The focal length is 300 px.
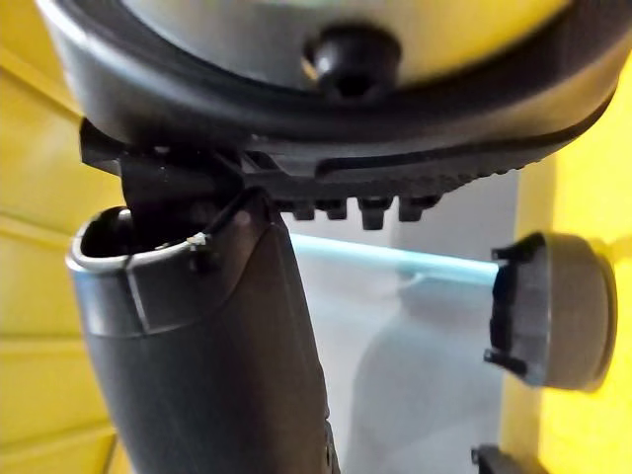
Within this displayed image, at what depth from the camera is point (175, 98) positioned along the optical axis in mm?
55

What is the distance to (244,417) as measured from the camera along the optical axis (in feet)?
0.221

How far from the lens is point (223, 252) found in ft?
0.201

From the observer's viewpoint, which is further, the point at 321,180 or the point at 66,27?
the point at 321,180

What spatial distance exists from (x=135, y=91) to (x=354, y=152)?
4.3 centimetres

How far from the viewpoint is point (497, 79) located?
55 millimetres

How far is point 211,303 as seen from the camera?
64mm

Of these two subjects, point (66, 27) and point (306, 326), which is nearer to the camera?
point (66, 27)

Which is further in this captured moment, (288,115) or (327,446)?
(327,446)

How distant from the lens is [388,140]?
5.8cm

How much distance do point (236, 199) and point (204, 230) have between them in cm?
1.1

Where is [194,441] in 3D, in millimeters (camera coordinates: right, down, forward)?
(-29, 45, 67)

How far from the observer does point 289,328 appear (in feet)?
0.259

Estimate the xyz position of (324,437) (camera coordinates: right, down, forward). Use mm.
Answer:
(1, 56, 86)

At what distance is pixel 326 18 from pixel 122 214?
0.198 ft

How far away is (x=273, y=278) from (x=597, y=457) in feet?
0.607

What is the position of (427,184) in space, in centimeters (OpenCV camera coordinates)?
(3.0, -1.6, 8.5)

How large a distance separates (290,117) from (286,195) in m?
0.035

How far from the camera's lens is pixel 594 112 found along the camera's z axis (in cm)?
6.6

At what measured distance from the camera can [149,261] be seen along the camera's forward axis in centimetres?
5.9
